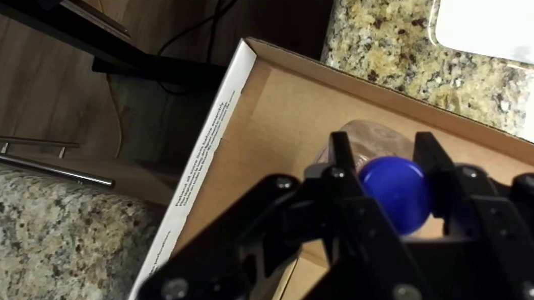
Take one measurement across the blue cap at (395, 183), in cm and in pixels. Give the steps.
Real span ≈ 2.9 cm
Edges: (375, 158), (425, 219)
Span in pixels = √((425 − 375)² + (219 − 158)²) = 79 px
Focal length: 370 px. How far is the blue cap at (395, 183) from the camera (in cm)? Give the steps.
Depth = focal length × real span ÷ span in pixels = 370 × 2.9 ÷ 79 = 13.6 cm
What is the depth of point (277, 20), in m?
1.233
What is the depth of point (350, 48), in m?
0.335
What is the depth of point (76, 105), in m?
1.234
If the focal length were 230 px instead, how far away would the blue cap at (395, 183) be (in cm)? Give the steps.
Depth = focal length × real span ÷ span in pixels = 230 × 2.9 ÷ 79 = 8.4 cm
